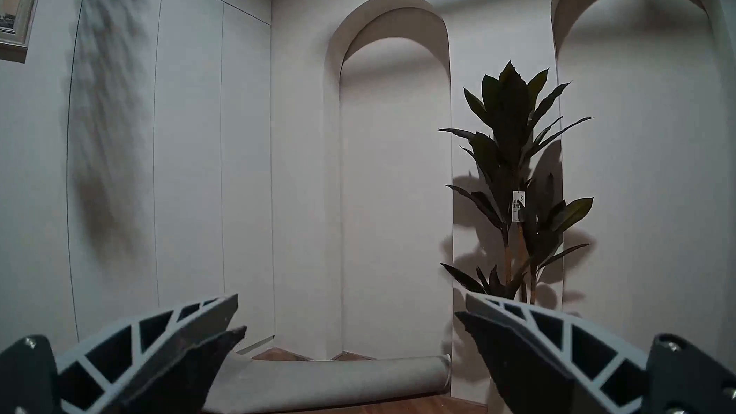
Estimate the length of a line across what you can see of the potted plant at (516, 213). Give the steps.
True size ~ 85.6 cm
Edge pixels: (516, 70), (517, 293)
Size in the image = sqrt((517 - 516)**2 + (293 - 70)**2) = 223 px
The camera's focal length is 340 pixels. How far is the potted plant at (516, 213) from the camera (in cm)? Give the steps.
Distance from the camera = focal length * true size / size in the image = 340 * 85.6 / 223 = 130.5 cm
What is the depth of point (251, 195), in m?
2.135
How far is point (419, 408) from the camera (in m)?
1.555
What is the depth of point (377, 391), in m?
1.584
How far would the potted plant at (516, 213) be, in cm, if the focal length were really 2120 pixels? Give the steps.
Distance from the camera = focal length * true size / size in the image = 2120 * 85.6 / 223 = 813.8 cm
